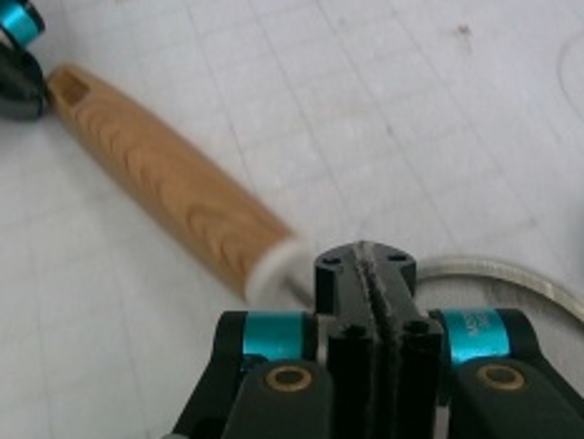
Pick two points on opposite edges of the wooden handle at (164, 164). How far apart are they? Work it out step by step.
Actual span ≈ 2.2 cm
Opposite edges: (135, 198), (185, 141)
Apparent span = sqrt((185 - 135)^2 + (198 - 141)^2) = 76 px
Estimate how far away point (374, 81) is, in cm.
18.3
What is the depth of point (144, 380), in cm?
14.3
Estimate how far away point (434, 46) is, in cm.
18.8
